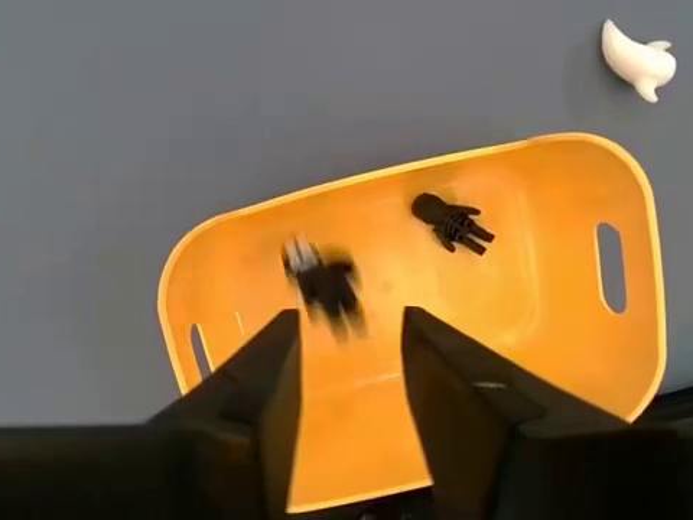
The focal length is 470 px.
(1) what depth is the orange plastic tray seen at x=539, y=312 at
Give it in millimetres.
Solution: 206 millimetres.
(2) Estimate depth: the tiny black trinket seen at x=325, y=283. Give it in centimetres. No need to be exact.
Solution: 19 centimetres.
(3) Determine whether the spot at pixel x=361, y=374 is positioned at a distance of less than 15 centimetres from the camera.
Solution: No.
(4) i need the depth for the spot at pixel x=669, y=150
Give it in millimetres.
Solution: 208 millimetres.
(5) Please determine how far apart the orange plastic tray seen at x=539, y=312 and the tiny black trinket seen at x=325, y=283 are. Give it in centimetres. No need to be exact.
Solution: 9 centimetres.
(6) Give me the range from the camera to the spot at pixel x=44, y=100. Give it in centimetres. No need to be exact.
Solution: 17 centimetres.
